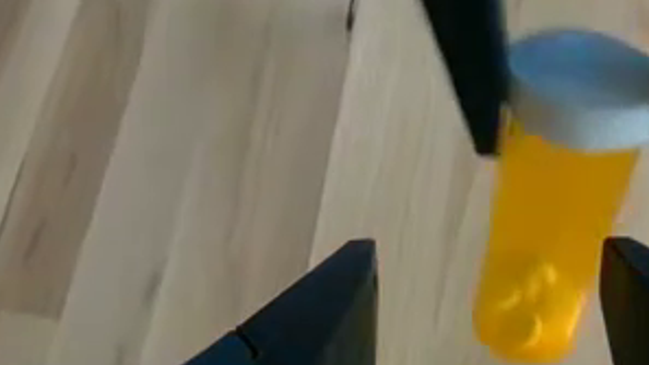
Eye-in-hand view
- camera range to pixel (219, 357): 7.2 cm.
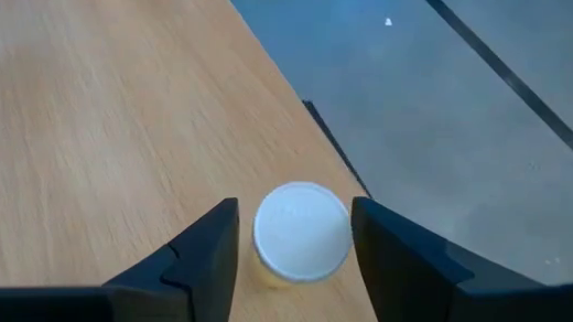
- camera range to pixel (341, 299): 14.8 cm.
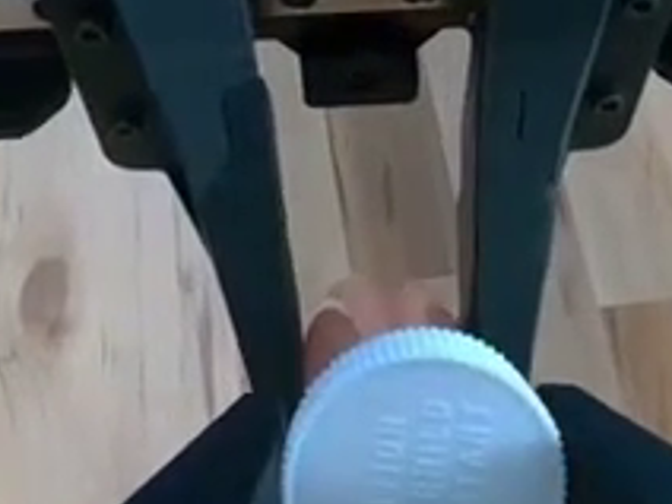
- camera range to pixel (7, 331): 35.7 cm.
